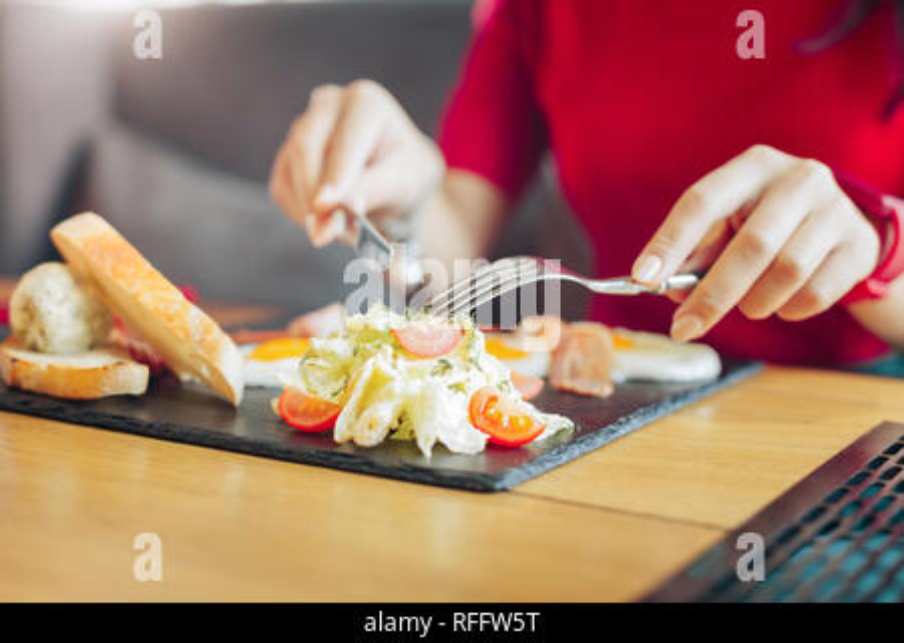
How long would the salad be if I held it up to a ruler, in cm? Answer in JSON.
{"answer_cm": 13.4}

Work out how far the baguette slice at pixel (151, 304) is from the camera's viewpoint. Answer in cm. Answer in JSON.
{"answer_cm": 83.7}

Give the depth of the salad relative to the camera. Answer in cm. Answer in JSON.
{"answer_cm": 74.6}

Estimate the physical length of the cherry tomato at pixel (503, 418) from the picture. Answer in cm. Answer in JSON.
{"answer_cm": 3.4}

